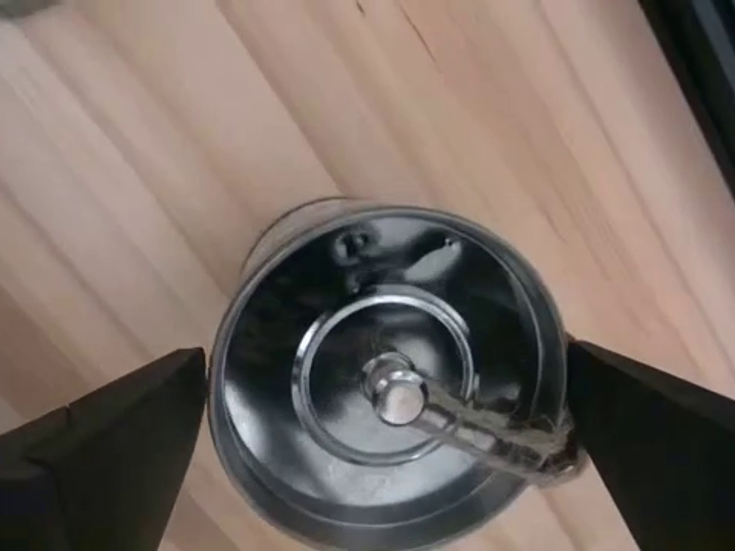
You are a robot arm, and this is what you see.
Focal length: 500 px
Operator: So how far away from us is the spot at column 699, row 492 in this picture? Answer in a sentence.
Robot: The camera is 7.3 centimeters from the spot at column 699, row 492.
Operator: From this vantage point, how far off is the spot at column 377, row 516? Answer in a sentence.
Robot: That's 10.9 centimeters.
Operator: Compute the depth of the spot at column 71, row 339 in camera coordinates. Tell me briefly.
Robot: 17.3 centimeters or so.
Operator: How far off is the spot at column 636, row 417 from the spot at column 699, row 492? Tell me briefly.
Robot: Around 1.4 centimeters, point to point.
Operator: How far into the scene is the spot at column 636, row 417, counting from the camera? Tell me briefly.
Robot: Around 8.5 centimeters.
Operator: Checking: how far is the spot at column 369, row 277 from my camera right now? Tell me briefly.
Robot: 9.9 centimeters.
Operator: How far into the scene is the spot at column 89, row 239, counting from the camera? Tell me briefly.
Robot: About 16.9 centimeters from the camera.
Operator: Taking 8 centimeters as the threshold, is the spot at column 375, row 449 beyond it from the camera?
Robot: yep
